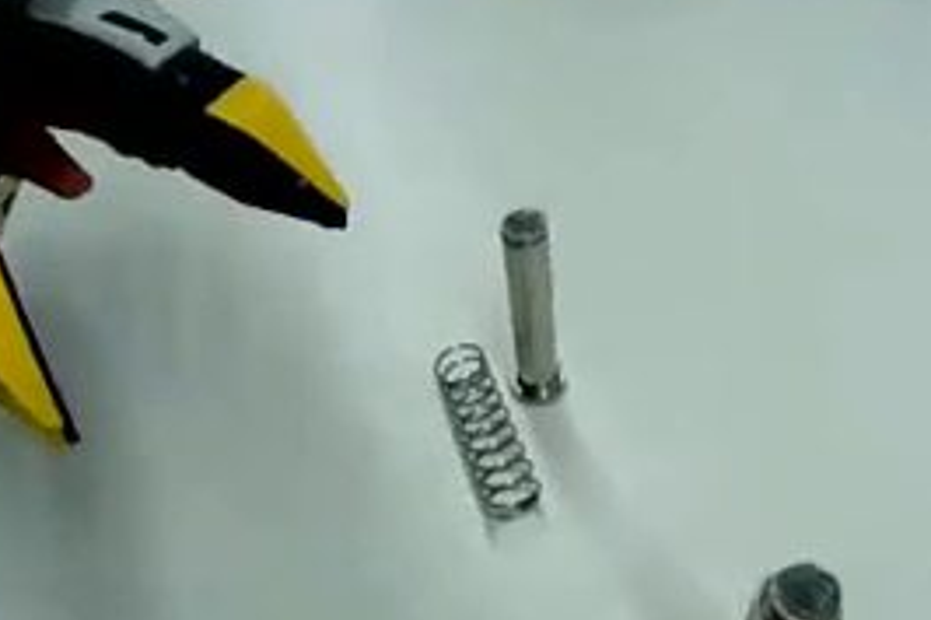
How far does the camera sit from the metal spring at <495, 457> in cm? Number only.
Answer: 19.0
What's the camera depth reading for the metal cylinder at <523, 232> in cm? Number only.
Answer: 17.2
